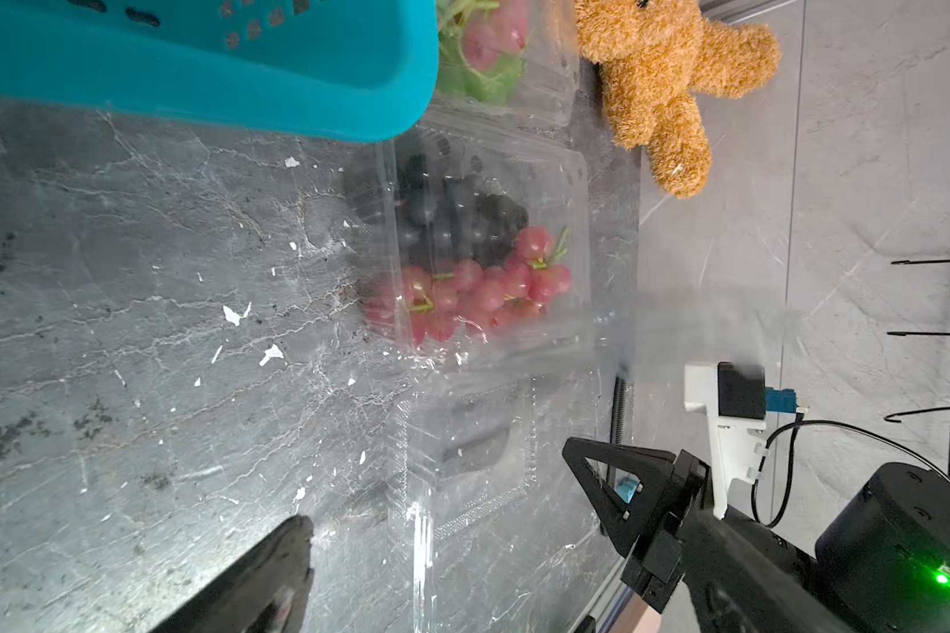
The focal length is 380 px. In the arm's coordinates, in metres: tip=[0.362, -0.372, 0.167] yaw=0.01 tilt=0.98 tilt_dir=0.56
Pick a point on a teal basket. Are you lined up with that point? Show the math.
Teal basket: at (131, 60)
Going straight down, the gripper lands at: (264, 434)
Gap right in the picture ≈ -0.060 m
Gap up in the picture ≈ 0.097 m
Picture right, in the arm's axes = (cos(yaw), sin(yaw)) = (cos(0.01), sin(0.01)) = (1.000, 0.010)
Picture up, in the arm's axes = (-sin(yaw), cos(yaw)) = (-0.010, 1.000)
Move = gap right × picture right + gap up × picture up = -0.060 × (1.000, 0.010) + 0.097 × (-0.010, 1.000) = (-0.061, 0.096) m
Goal = tip + move = (0.362, -0.372) + (-0.061, 0.096) = (0.301, -0.276) m
Length of the move = √((-0.061)² + 0.096²) = 0.114 m
Lined up (within 0.02 m)? 0.114 ≥ 0.02, so no
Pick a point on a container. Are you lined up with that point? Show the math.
Container: at (507, 69)
Going straight down, the gripper lands at: (264, 434)
Gap right in the picture ≈ 0.097 m
Gap up in the picture ≈ 0.180 m
Picture right, in the arm's axes = (cos(yaw), sin(yaw)) = (cos(0.01), sin(0.01)) = (1.000, 0.010)
Picture up, in the arm's axes = (-sin(yaw), cos(yaw)) = (-0.010, 1.000)
Move = gap right × picture right + gap up × picture up = 0.097 × (1.000, 0.010) + 0.180 × (-0.010, 1.000) = (0.095, 0.181) m
Goal = tip + move = (0.362, -0.372) + (0.095, 0.181) = (0.457, -0.191) m
Length of the move = √(0.095² + 0.181²) = 0.204 m
Lined up (within 0.02 m)? 0.204 ≥ 0.02, so no
